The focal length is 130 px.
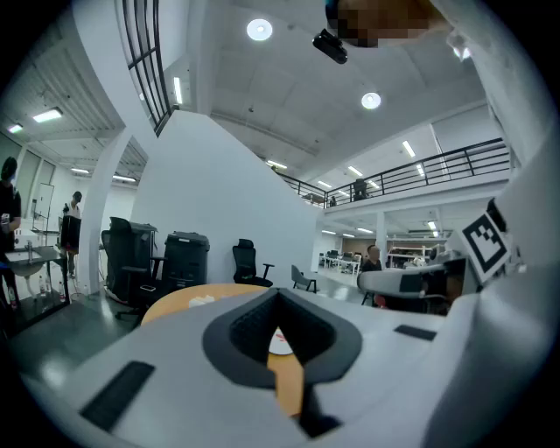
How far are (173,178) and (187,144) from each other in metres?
0.747

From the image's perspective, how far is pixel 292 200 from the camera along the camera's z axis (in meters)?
3.175

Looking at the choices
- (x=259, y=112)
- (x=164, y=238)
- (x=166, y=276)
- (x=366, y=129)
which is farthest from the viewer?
(x=259, y=112)

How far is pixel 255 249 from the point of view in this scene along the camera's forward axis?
2588 mm

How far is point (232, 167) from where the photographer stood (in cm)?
246.7

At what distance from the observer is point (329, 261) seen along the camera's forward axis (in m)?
5.797

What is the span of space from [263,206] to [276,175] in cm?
85.1

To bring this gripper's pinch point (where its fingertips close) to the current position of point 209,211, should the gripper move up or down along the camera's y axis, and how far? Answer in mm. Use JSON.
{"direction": "up", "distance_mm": 265}

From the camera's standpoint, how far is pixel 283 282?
111.92 inches

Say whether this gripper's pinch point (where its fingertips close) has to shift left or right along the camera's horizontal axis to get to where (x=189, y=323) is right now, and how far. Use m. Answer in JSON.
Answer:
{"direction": "left", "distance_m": 0.054}

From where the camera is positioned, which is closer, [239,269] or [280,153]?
[239,269]

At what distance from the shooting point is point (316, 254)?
18.696 feet

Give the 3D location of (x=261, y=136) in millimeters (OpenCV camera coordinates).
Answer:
(-755, -3707, 4983)

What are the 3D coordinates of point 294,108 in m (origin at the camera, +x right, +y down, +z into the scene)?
(0.534, -3.957, 3.704)

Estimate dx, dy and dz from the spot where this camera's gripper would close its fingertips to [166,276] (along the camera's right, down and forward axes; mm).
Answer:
(-1429, 629, 1194)

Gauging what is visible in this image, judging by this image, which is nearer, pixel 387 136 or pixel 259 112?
pixel 387 136

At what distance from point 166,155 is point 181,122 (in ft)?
2.814

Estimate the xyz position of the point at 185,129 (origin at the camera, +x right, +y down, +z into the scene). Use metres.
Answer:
(-1.917, -1.909, 2.018)

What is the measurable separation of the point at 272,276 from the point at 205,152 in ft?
9.480

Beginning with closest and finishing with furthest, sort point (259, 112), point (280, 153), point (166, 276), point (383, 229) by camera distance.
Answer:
point (166, 276) < point (383, 229) < point (259, 112) < point (280, 153)

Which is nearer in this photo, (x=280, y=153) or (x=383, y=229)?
(x=383, y=229)

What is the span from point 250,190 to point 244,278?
5.593 ft

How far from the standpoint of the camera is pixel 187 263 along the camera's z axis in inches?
56.33

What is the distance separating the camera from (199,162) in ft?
7.021

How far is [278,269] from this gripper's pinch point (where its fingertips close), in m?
2.880

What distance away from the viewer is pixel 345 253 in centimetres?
562.6

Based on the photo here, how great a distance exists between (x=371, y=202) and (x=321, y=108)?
137.02 inches
